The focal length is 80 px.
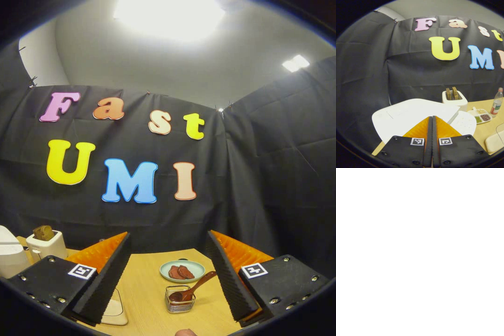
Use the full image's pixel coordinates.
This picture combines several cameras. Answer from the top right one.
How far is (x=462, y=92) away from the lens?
706mm

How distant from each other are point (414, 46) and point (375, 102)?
824mm

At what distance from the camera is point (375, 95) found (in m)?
0.722

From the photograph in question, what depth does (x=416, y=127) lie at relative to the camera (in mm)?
101

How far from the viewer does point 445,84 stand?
739 mm

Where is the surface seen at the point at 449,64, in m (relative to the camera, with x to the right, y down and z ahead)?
(0.293, -0.231, 0.688)

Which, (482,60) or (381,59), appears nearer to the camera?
(482,60)

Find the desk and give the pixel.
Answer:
(500,121)

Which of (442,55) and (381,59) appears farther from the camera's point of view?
(381,59)

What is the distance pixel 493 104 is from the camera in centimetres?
28.5

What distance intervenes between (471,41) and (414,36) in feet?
2.201

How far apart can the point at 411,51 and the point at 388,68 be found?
371 millimetres

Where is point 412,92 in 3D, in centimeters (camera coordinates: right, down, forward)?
(-8.5, 11.2, 83.8)

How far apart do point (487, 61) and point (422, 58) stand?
29.89 inches

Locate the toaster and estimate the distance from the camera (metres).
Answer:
(454, 99), 0.392 metres

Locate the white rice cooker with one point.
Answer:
[412, 114]

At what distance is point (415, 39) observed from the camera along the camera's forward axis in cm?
73.1

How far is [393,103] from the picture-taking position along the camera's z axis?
3.092 ft

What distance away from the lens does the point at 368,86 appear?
0.645 m

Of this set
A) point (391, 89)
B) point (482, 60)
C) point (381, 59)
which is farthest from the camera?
point (391, 89)
